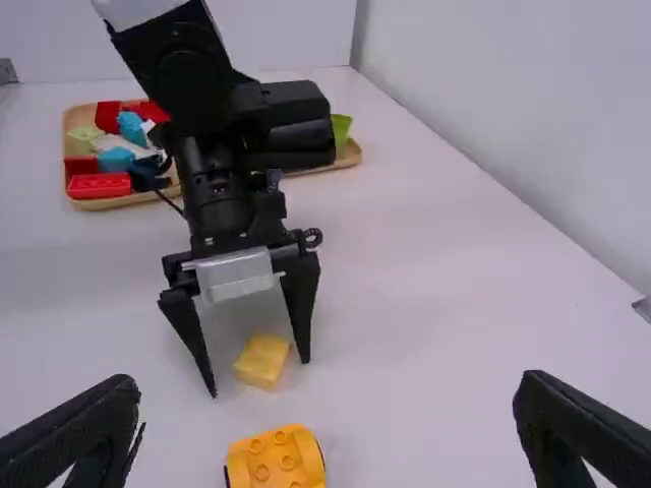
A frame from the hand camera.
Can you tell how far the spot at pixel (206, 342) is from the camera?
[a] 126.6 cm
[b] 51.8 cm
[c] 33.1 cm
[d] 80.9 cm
c
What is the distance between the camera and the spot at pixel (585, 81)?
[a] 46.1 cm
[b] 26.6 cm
a
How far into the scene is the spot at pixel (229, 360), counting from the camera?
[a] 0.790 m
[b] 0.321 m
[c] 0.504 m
b
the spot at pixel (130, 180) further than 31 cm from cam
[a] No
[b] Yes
b
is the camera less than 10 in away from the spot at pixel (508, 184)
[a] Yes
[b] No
b
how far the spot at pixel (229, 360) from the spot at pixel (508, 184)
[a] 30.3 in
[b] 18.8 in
b
